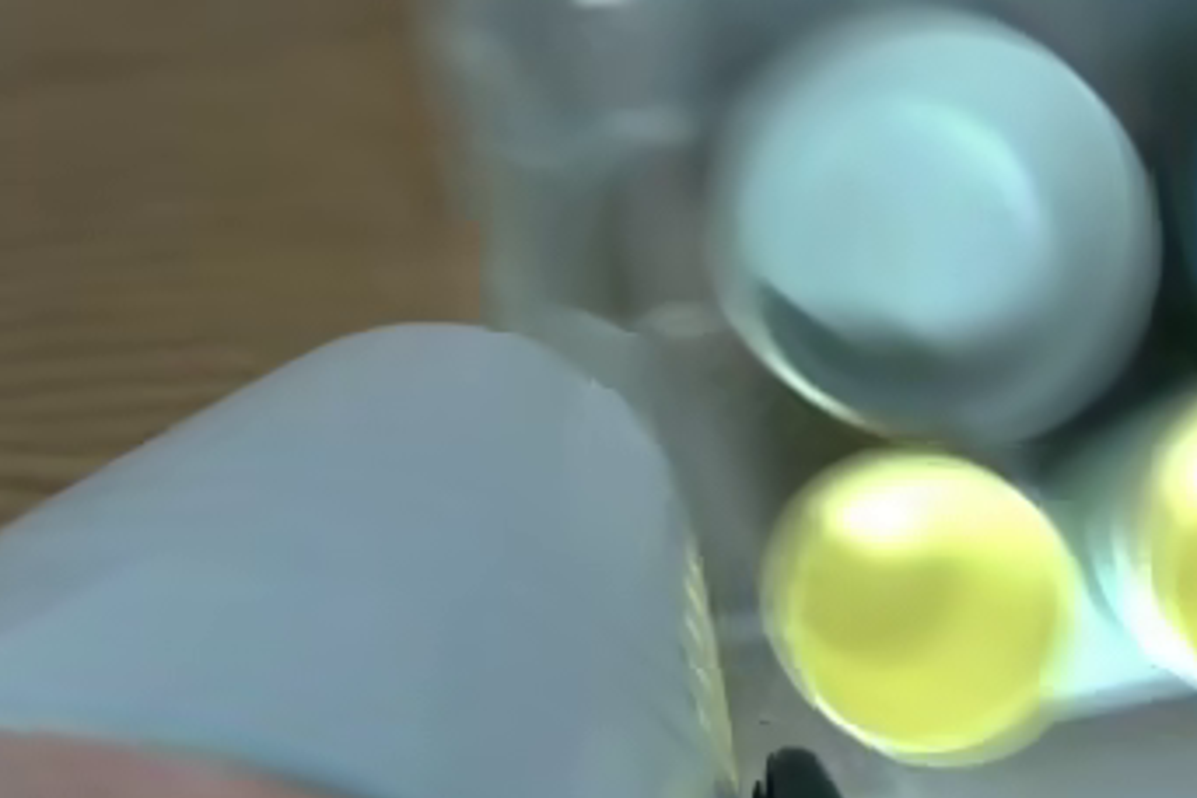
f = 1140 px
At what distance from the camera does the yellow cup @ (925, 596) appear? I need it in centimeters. Around 29.6 centimeters.
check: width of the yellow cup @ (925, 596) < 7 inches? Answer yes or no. Yes.
